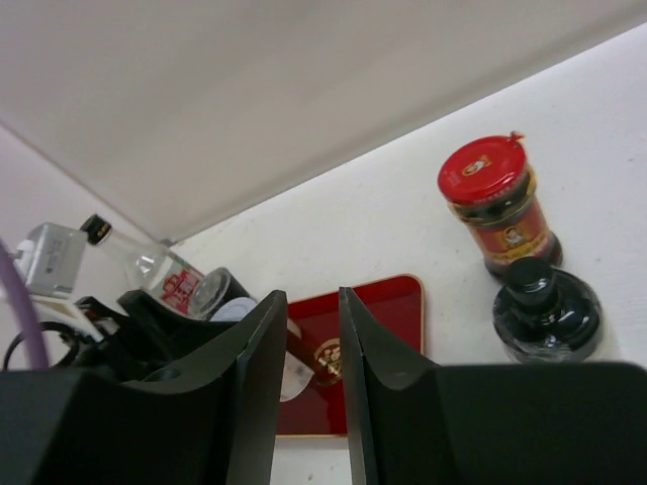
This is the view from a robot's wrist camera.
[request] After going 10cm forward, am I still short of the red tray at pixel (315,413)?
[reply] no
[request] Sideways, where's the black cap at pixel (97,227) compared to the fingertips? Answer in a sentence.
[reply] To be in line with the black cap at pixel (97,227), the fingertips should slide 24.7cm to the left.
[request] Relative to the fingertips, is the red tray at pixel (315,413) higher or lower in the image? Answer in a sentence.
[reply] The red tray at pixel (315,413) is lower in the image.
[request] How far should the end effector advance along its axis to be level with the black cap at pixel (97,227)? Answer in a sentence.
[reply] The remaining forward travel before the fingers are even with the black cap at pixel (97,227) is 21.8cm.
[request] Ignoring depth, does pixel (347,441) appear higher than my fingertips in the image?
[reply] No.
